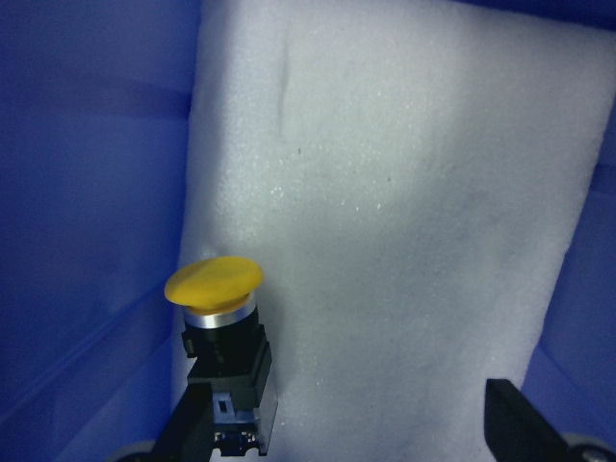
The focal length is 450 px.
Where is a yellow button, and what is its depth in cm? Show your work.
Location: (215, 286)
Opposite edges: (166, 296), (263, 276)
Span in pixels = sqrt((263 - 166)^2 + (296 - 276)^2) = 99 px
Real span ≈ 3.9 cm
Depth = focal length * real span / span in pixels = 450 * 3.9 / 99 = 17.7 cm
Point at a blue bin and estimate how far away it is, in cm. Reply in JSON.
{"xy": [97, 77], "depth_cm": 12.9}
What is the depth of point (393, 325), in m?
0.204
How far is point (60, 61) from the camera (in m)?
0.112
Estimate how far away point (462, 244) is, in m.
0.195
